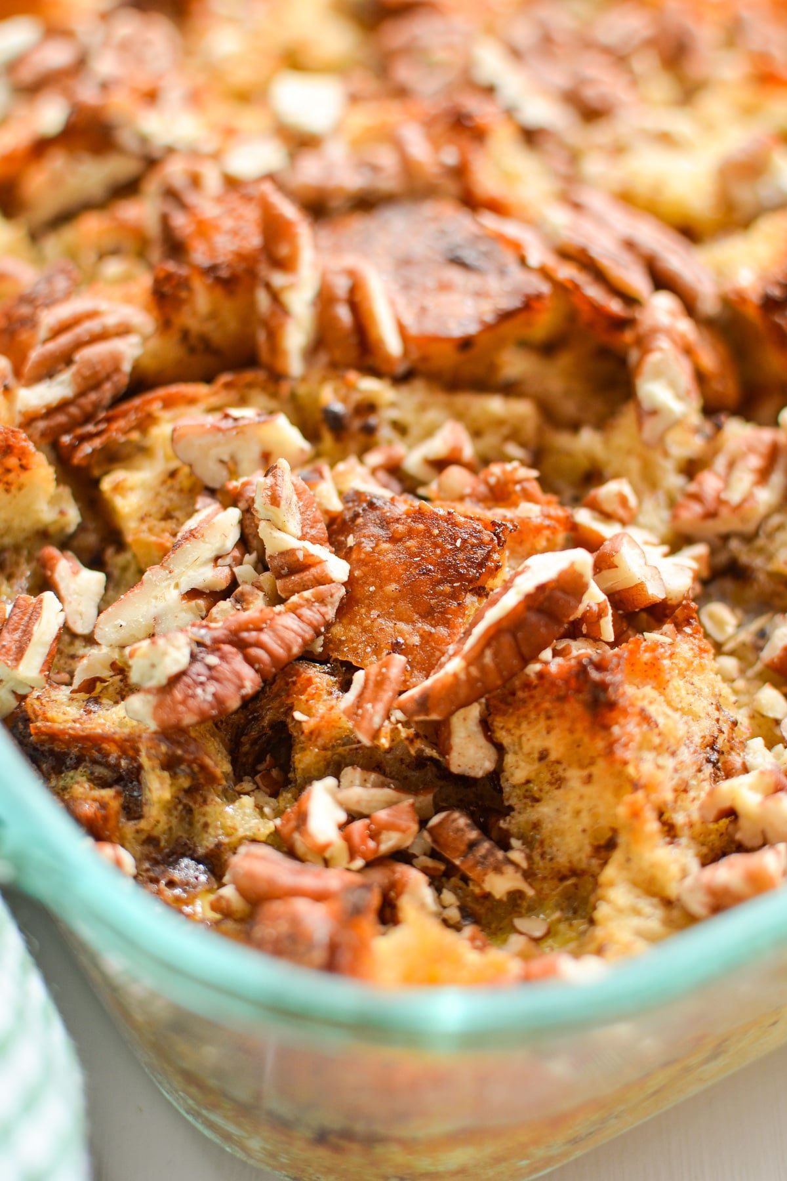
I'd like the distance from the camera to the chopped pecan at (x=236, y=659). 19.2 cm
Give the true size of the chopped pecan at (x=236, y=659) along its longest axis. 2.8 cm
